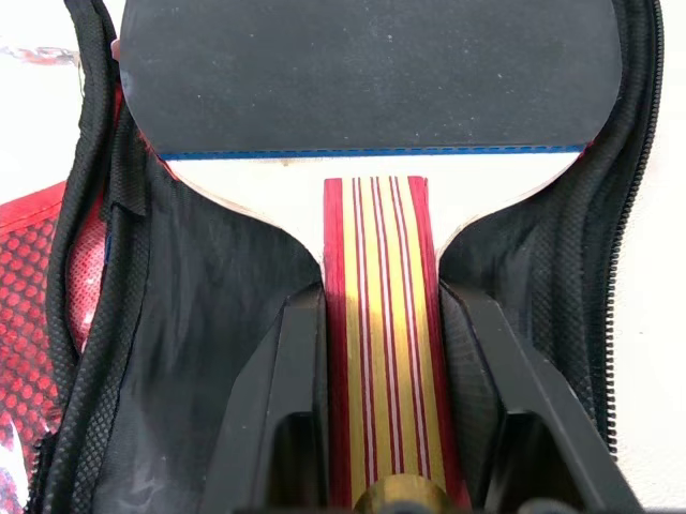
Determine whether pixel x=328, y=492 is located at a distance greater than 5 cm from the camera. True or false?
True
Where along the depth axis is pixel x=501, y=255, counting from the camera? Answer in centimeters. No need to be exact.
11 cm
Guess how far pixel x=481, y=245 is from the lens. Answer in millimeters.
112 mm
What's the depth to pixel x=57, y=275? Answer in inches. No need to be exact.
5 in
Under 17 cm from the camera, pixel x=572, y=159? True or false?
True
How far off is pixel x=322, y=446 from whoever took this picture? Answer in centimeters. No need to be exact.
6 cm
